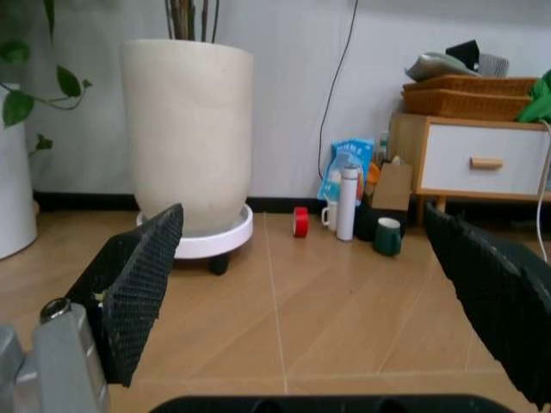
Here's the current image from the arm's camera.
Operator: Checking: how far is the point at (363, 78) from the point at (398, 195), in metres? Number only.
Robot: 0.455
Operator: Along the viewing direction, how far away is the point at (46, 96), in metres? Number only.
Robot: 1.190
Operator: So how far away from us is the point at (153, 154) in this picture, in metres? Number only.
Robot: 0.754
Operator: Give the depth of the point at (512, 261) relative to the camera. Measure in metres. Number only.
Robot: 0.083
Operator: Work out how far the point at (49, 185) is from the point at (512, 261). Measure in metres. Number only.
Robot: 1.614
